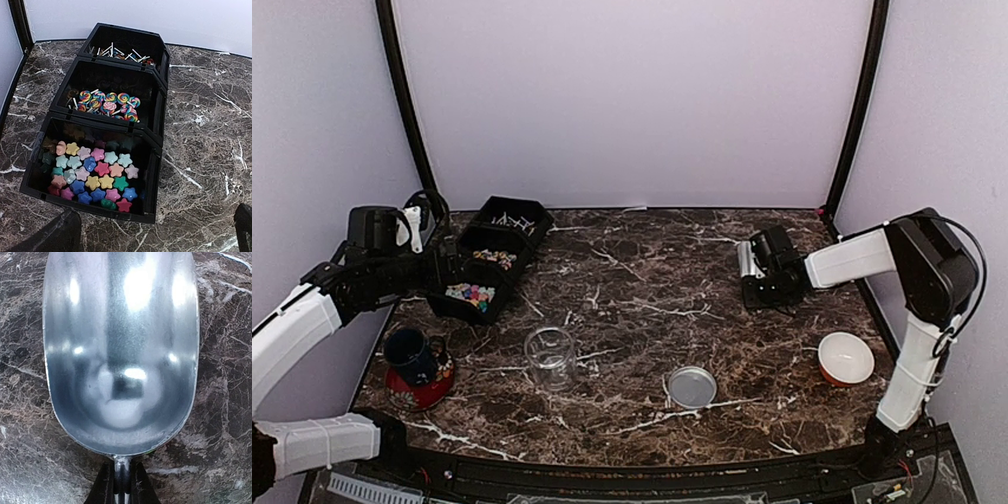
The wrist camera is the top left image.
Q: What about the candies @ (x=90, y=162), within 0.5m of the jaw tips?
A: yes
